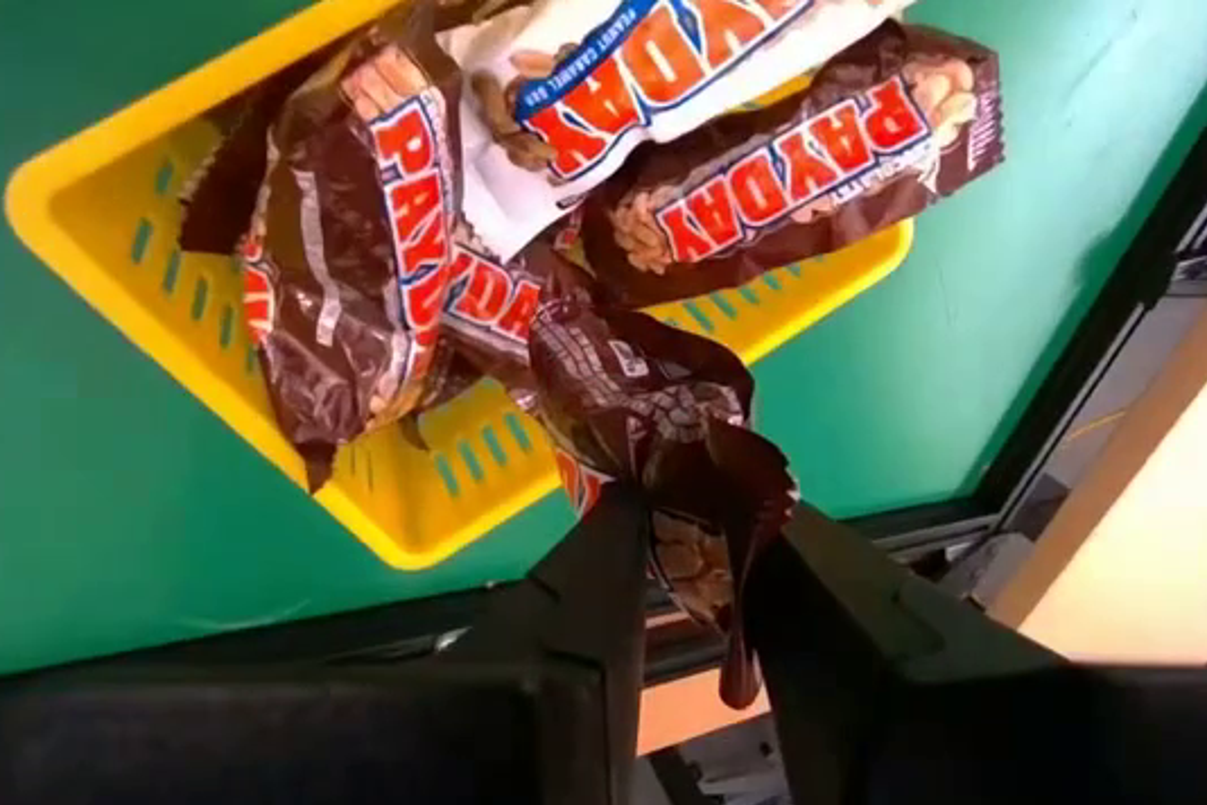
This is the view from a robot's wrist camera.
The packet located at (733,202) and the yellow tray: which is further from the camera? The packet
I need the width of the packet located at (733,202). Approximately 3.0 cm
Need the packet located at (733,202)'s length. Approximately 8.8 cm
